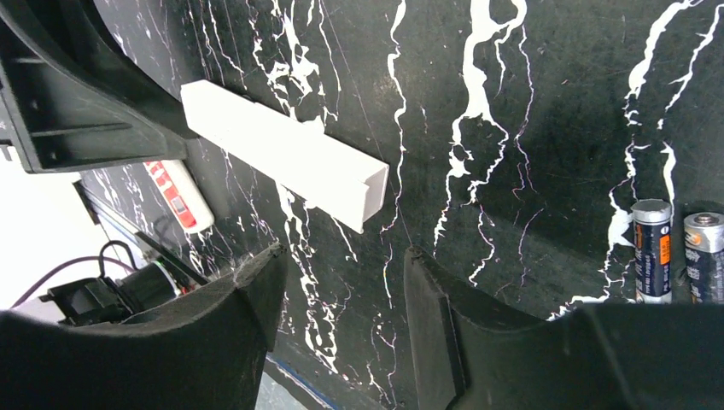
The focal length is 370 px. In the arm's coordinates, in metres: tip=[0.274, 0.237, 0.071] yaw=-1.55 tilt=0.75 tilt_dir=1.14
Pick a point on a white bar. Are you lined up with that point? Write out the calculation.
White bar: pixel (323, 170)
Spot straight below the gripper: (418, 196)
Error right in the image ≈ -0.044 m
Error up in the image ≈ 0.009 m
Image right, in the arm's axes = (cos(yaw), sin(yaw)) = (cos(-1.55), sin(-1.55)) = (0.021, -1.000)
Image up, in the arm's axes = (-sin(yaw), cos(yaw)) = (1.000, 0.021)
Move = error right * image right + error up * image up = -0.044 * (0.021, -1.000) + 0.009 * (1.000, 0.021) = (0.008, 0.044) m
New position = tip + move = (0.274, 0.237) + (0.008, 0.044) = (0.282, 0.281) m
Distance to move = sqrt(0.008^2 + 0.044^2) = 0.045 m
Lined up (within 0.02 m)? 0.045 >= 0.02, so no
